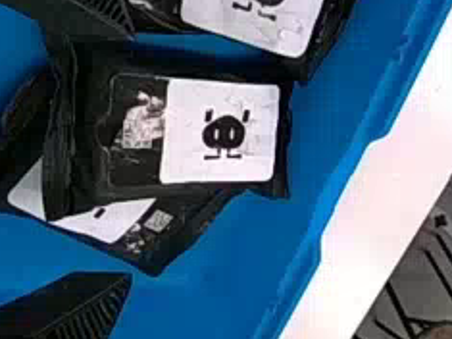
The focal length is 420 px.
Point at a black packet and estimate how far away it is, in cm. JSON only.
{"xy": [110, 147], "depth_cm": 19.5}
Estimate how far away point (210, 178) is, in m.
0.23
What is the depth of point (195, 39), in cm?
23.5
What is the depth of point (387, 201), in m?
0.39
